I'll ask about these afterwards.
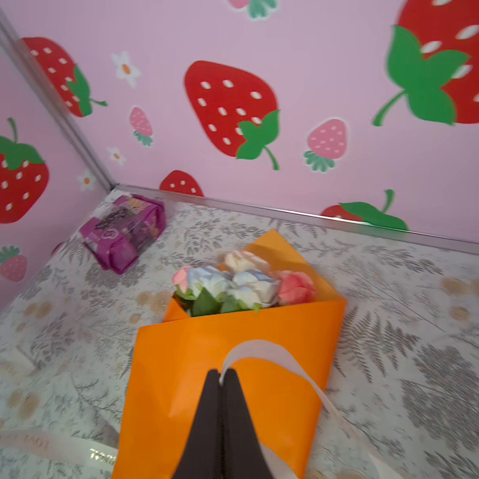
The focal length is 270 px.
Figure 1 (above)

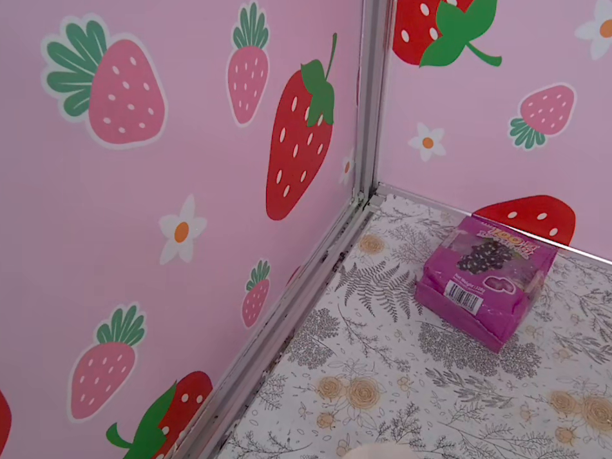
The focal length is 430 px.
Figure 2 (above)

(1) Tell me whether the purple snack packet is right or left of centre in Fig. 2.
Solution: right
